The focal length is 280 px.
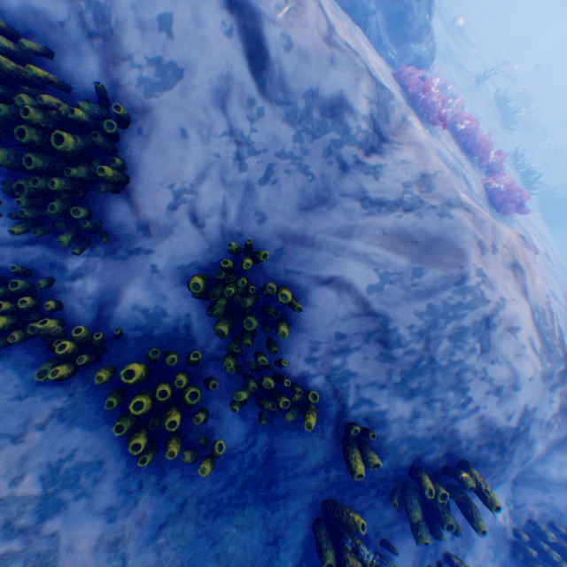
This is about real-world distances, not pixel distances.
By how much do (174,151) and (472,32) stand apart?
29.6 metres

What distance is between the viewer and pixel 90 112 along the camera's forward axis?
3080 mm

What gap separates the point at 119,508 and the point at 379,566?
308 cm

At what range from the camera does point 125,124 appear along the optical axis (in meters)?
3.17

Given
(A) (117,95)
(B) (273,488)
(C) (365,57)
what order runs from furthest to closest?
(C) (365,57)
(B) (273,488)
(A) (117,95)

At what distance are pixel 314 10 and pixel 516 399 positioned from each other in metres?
5.61

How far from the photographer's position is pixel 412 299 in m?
3.58

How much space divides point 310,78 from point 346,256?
2.27m

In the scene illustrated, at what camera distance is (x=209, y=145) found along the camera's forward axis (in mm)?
3367

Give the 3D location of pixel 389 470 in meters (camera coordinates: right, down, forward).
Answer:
(1.39, 2.46, 3.71)

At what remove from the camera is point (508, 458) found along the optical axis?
4008 millimetres

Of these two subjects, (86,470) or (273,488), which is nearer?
(86,470)

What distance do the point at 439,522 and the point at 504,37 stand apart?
1622 inches

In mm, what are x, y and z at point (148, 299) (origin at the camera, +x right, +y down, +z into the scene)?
(-1719, 209, 3607)

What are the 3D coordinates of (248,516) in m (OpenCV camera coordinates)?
(-0.42, 2.80, 3.40)

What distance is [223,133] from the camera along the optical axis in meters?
3.38

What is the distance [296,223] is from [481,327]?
8.64ft

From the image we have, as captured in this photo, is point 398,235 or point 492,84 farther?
point 492,84

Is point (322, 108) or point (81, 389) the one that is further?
point (322, 108)

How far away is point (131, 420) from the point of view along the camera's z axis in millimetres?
2943

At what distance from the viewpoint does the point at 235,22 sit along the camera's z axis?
317 cm

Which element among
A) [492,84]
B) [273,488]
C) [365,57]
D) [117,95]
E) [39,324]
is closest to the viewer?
[39,324]

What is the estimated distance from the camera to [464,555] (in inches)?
175
